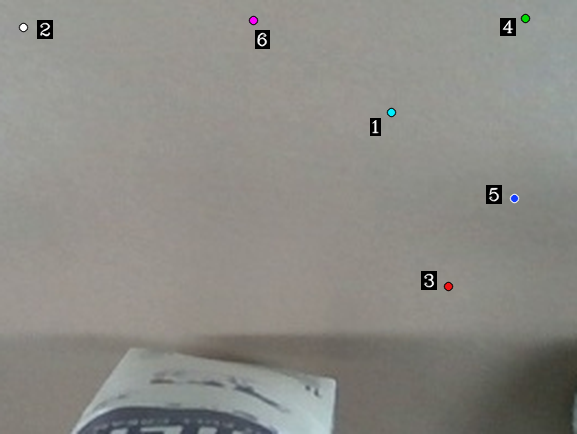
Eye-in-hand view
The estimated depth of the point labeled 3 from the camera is 13.5 in.
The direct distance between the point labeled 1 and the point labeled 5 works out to 2.3 in.
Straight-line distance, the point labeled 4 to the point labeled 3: 4.0 in.
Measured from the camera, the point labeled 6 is 13.1 in away.
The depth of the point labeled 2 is 13.1 in.
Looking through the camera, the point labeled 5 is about 13.5 in away.
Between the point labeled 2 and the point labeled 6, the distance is 3.5 in.
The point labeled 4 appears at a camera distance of 13.2 in.
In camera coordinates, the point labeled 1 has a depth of 13.3 in.
